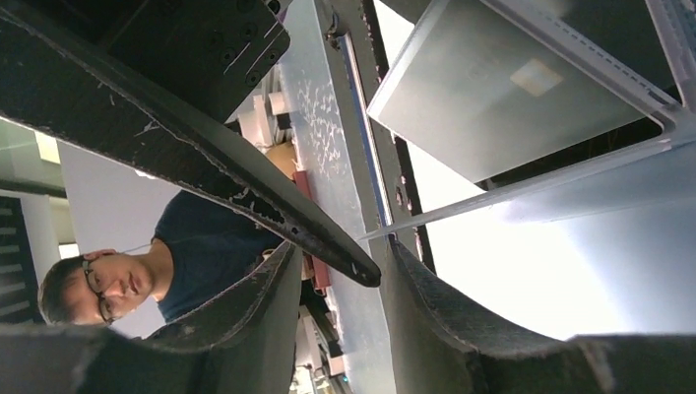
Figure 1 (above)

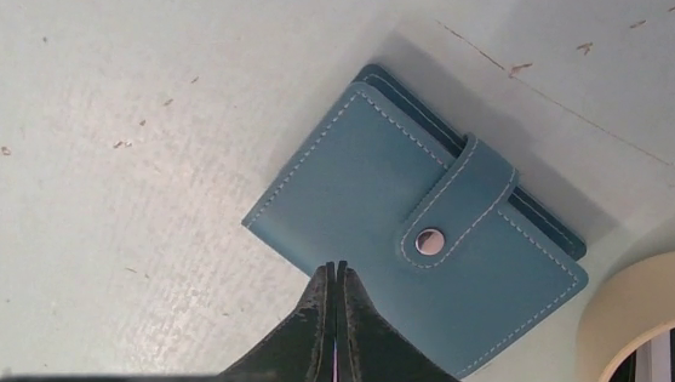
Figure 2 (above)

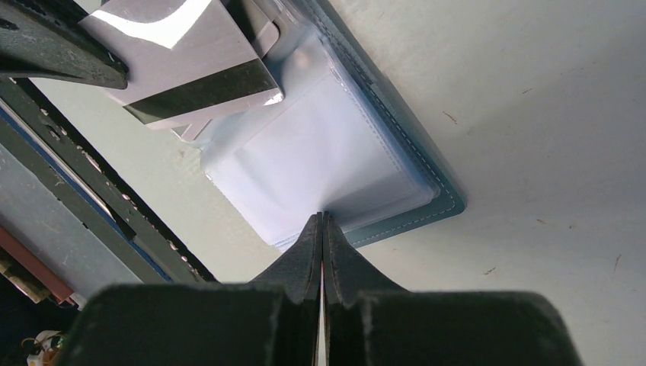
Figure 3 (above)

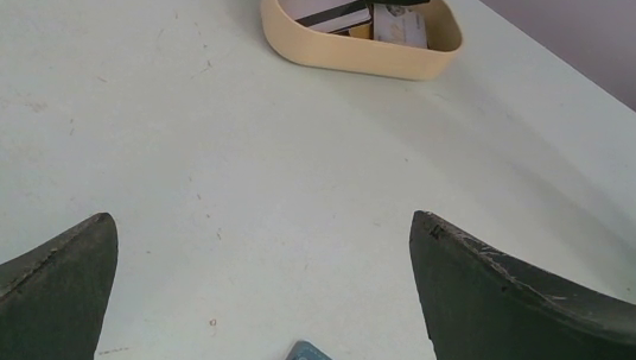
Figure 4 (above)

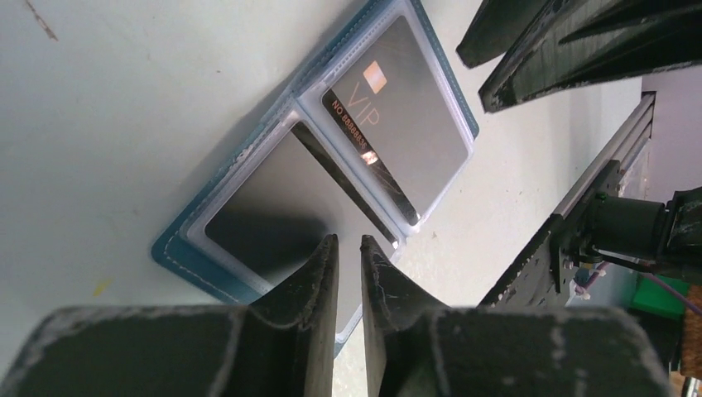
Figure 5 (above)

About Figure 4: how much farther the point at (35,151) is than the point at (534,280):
22 cm
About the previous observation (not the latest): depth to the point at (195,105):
38 cm
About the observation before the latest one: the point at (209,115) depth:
38 cm
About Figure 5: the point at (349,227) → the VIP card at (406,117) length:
6 cm
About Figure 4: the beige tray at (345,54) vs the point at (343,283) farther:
the beige tray at (345,54)
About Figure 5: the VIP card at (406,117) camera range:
17 cm
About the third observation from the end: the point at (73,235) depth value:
37 cm
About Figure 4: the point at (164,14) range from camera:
43 cm
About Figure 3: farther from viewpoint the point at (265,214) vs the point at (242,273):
the point at (242,273)
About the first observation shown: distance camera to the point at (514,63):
10 cm
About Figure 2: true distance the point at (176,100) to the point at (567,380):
20 cm
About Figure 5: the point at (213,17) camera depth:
12 cm
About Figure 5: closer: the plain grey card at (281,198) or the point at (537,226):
the plain grey card at (281,198)
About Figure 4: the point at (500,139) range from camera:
50 cm
